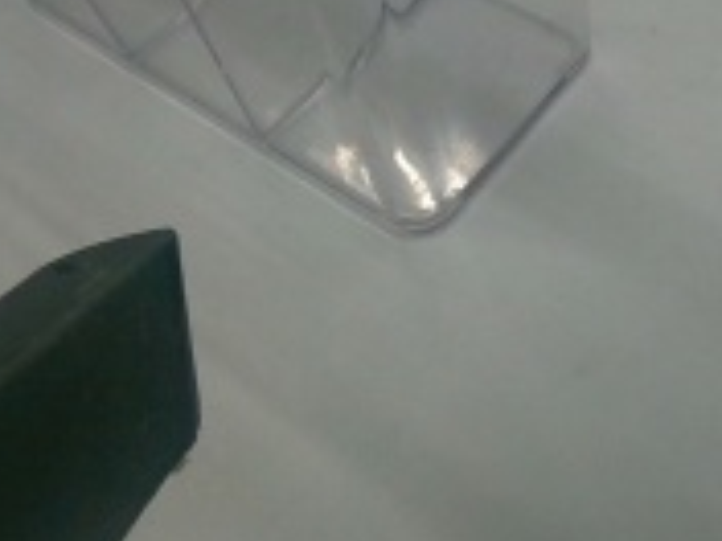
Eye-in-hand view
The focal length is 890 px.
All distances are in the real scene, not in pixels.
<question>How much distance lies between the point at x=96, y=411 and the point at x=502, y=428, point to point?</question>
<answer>Estimated: 0.083 metres.</answer>
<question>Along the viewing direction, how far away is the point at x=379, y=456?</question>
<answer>Estimated at 0.152 metres.</answer>
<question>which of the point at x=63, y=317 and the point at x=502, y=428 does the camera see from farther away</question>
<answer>The point at x=502, y=428 is deeper.</answer>
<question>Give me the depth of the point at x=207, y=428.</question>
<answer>The camera is 0.163 metres from the point at x=207, y=428.</answer>
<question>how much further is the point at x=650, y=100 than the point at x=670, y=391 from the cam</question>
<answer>By about 0.031 metres.</answer>
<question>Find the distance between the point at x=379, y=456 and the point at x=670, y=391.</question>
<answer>Straight line: 0.050 metres.</answer>
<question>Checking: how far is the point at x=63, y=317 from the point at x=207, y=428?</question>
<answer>They're about 0.088 metres apart.</answer>
